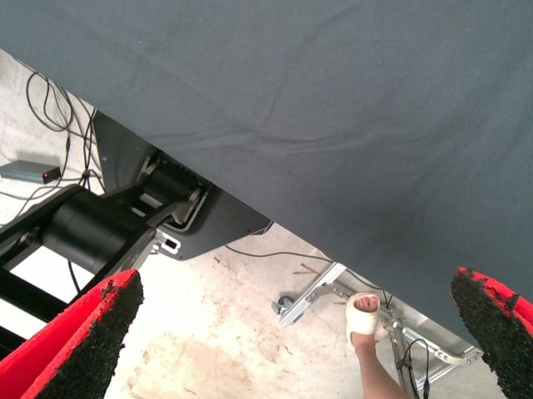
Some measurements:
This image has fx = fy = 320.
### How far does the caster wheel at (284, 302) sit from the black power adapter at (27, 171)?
114.5 centimetres.

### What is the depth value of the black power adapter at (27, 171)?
115.0 centimetres.

